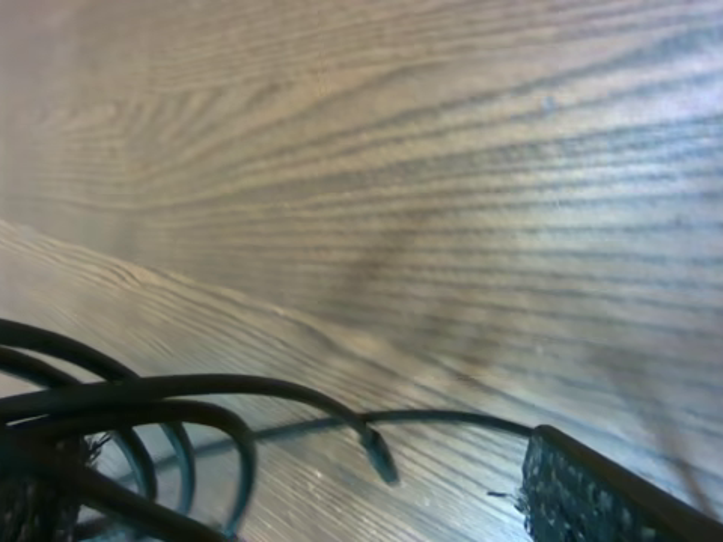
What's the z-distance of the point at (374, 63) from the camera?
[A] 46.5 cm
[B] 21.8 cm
B
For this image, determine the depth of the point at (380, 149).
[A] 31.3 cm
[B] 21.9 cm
B
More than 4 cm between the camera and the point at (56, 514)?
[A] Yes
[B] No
A
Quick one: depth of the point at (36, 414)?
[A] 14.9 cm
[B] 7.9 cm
B
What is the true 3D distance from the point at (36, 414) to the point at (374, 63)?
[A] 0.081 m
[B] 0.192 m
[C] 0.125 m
B
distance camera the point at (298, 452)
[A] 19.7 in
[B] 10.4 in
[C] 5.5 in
B
